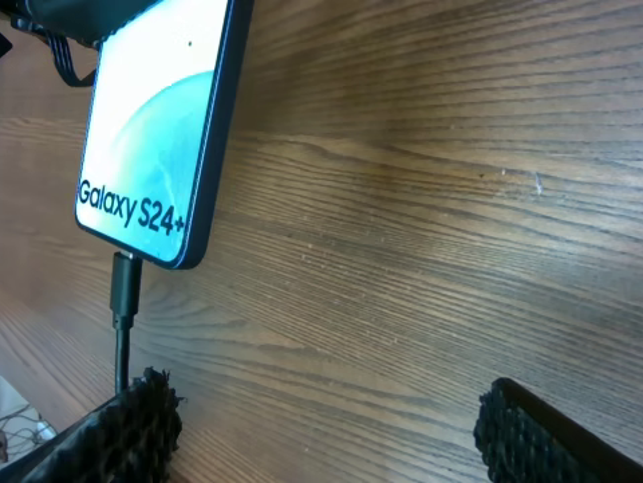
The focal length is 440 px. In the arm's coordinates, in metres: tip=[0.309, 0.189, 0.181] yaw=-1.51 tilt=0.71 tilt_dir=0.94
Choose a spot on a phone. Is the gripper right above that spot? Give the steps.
Phone: at (172, 55)
Spot straight below the gripper: (520, 301)
Error right in the picture ≈ -0.061 m
Error up in the picture ≈ 0.089 m
Picture right, in the arm's axes = (cos(yaw), sin(yaw)) = (cos(-1.51), sin(-1.51)) = (0.061, -0.998)
Picture up, in the arm's axes = (-sin(yaw), cos(yaw)) = (0.998, 0.061)
Move = error right · picture right + error up · picture up = -0.061 · (0.061, -0.998) + 0.089 · (0.998, 0.061) = (0.085, 0.066) m
Target = tip + move = (0.309, 0.189) + (0.085, 0.066) = (0.394, 0.255) m
Distance to move = √(0.085² + 0.066²) = 0.108 m
Lined up (within 0.02 m)? 0.108 ≥ 0.02, so no
